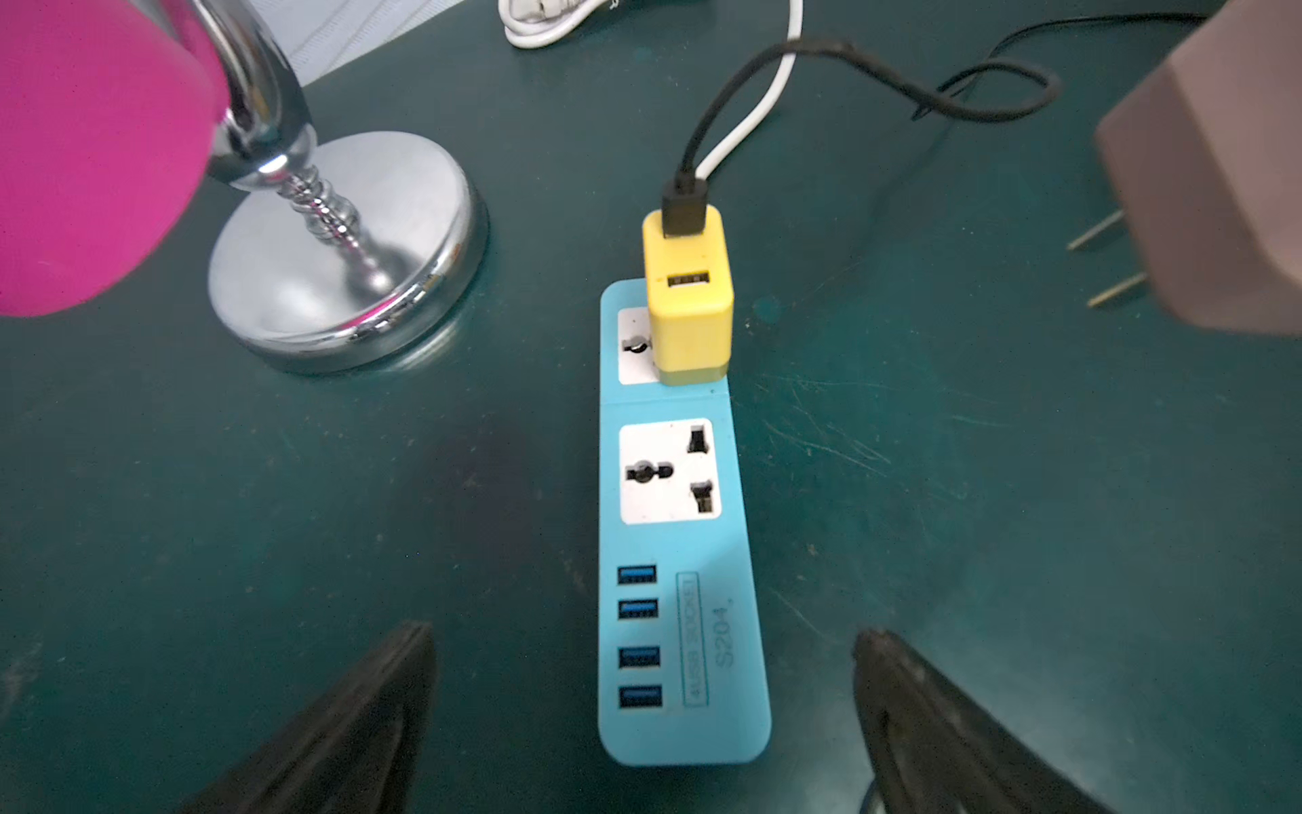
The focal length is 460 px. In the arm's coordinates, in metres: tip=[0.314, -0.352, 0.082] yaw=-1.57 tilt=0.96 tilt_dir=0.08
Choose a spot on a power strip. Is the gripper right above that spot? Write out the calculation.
Power strip: at (677, 565)
Going straight down, the gripper lands at: (660, 656)
Gap right in the image ~ 0.006 m
Gap up in the image ~ 0.024 m
Image right, in the arm's axes = (cos(yaw), sin(yaw)) = (cos(-1.57), sin(-1.57)) = (0.001, -1.000)
Image up, in the arm's axes = (-sin(yaw), cos(yaw)) = (1.000, 0.001)
Move = gap right * image right + gap up * image up = 0.006 * (0.001, -1.000) + 0.024 * (1.000, 0.001) = (0.024, -0.006) m
New position = tip + move = (0.314, -0.352) + (0.024, -0.006) = (0.338, -0.358) m
Distance to move = sqrt(0.024**2 + (-0.006)**2) = 0.025 m
Lined up (within 0.02 m)? 0.025 >= 0.02, so no
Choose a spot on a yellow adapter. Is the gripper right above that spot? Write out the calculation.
Yellow adapter: at (687, 297)
Going straight down, the gripper lands at: (660, 656)
Gap right in the image ~ 0.013 m
Gap up in the image ~ 0.086 m
Image right, in the arm's axes = (cos(yaw), sin(yaw)) = (cos(-1.57), sin(-1.57)) = (0.001, -1.000)
Image up, in the arm's axes = (-sin(yaw), cos(yaw)) = (1.000, 0.001)
Move = gap right * image right + gap up * image up = 0.013 * (0.001, -1.000) + 0.086 * (1.000, 0.001) = (0.086, -0.013) m
New position = tip + move = (0.314, -0.352) + (0.086, -0.013) = (0.400, -0.365) m
Distance to move = sqrt(0.086**2 + (-0.013)**2) = 0.087 m
Lined up (within 0.02 m)? 0.087 >= 0.02, so no
